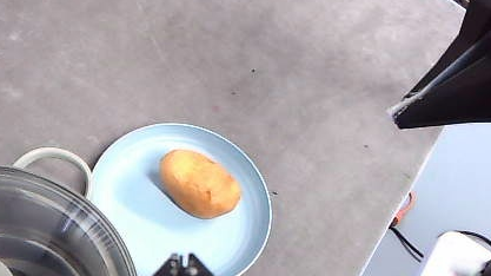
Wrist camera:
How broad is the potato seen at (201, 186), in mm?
From the image, the width of the potato seen at (201, 186) is estimated at 61 mm.

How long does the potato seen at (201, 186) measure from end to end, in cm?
The actual length of the potato seen at (201, 186) is close to 8.8 cm.

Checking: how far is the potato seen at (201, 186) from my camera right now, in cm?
The depth of the potato seen at (201, 186) is 55.5 cm.

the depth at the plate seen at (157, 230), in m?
The plate seen at (157, 230) has a depth from the camera of 0.578 m.

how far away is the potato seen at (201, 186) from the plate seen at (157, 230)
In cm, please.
Measured point to point, the plate seen at (157, 230) and the potato seen at (201, 186) are 7.1 cm apart.

